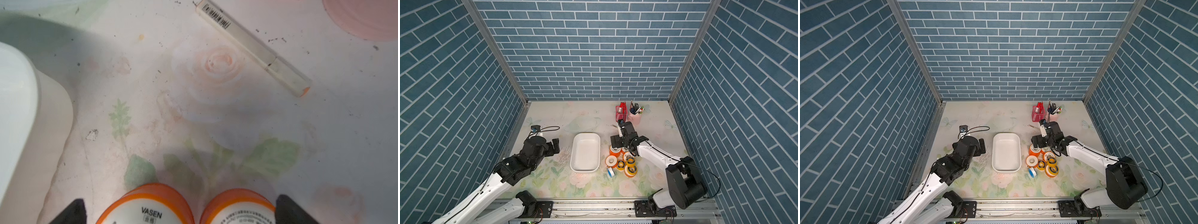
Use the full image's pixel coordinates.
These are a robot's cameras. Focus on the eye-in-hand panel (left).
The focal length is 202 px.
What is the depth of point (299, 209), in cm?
8.3
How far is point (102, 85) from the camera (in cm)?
21.3
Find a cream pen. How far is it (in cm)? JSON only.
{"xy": [251, 46], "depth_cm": 19.7}
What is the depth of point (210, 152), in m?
0.186
